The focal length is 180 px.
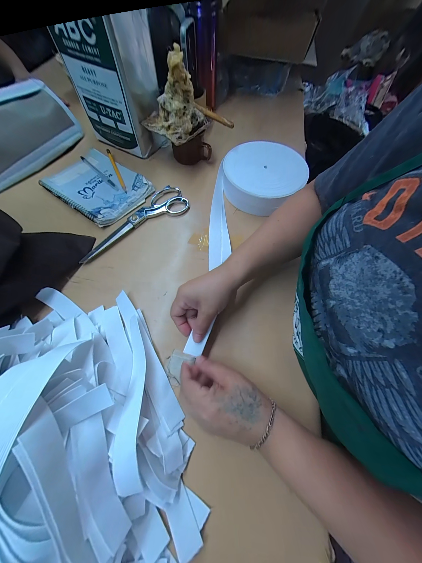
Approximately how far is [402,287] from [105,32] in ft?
1.664

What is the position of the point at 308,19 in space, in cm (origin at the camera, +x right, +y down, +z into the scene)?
(27.3, -73.3, 50.1)

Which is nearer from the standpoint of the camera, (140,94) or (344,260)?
(344,260)

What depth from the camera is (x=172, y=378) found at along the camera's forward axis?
0.255 m

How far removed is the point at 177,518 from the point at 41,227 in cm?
49.2

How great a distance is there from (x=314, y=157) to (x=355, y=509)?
31.79 inches

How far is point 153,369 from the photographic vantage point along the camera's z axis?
0.255 metres

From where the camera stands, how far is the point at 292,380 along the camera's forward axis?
252 mm

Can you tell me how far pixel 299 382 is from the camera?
250 mm

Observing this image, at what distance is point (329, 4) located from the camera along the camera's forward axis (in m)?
0.454

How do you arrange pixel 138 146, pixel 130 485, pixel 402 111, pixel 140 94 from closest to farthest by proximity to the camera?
pixel 402 111
pixel 130 485
pixel 140 94
pixel 138 146

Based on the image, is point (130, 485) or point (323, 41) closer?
point (130, 485)

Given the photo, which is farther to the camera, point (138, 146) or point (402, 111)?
point (138, 146)

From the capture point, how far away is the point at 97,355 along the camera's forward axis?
24.1cm

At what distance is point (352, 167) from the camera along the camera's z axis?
0.669 ft

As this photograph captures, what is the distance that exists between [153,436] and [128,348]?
112 mm

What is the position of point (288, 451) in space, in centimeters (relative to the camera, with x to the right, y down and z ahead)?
(7.4, 16.2, 17.1)

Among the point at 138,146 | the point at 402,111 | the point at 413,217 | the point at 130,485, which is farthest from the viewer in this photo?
the point at 138,146

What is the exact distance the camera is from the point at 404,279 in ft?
0.408

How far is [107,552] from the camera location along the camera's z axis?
14.9cm

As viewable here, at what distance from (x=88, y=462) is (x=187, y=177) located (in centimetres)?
51.3

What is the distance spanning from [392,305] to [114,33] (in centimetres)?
51.0

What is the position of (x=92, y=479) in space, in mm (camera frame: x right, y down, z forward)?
(-114, 190, 172)
